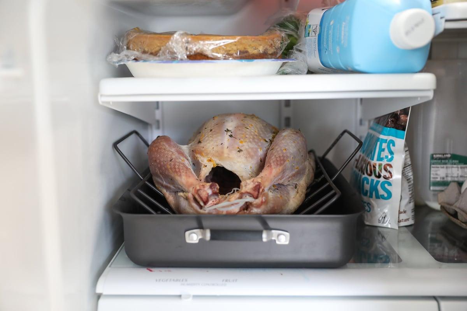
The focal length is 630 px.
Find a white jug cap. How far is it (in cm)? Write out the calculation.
Location: (411, 28)
Edges: (390, 37), (434, 20)
Size in pixels = √((434 − 390)² + (37 − 20)²) = 47 px
Actual size ≈ 5.5 cm
Distance from the camera = focal length × actual size ÷ size in pixels = 630 × 5.5 ÷ 47 = 73.7 cm
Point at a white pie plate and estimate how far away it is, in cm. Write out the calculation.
Location: (205, 67)
Edges: (129, 69), (294, 60)
Size in pixels = √((294 − 129)² + (69 − 60)²) = 165 px
Actual size ≈ 21.8 cm
Distance from the camera = focal length × actual size ÷ size in pixels = 630 × 21.8 ÷ 165 = 83.2 cm
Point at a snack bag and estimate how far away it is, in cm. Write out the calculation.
Location: (383, 170)
Edges: (380, 226), (386, 114)
Size in pixels = √((386 − 380)² + (226 − 114)²) = 112 px
Actual size ≈ 17.6 cm
Distance from the camera = focal length × actual size ÷ size in pixels = 630 × 17.6 ÷ 112 = 99.0 cm
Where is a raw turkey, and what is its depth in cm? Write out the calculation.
Location: (233, 168)
Edges: (150, 169), (314, 166)
Size in pixels = √((314 − 150)² + (169 − 166)²) = 164 px
Actual size ≈ 23.4 cm
Distance from the camera = focal length × actual size ÷ size in pixels = 630 × 23.4 ÷ 164 = 89.9 cm
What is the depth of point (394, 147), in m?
0.980
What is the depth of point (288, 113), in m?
1.169
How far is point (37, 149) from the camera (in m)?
0.732
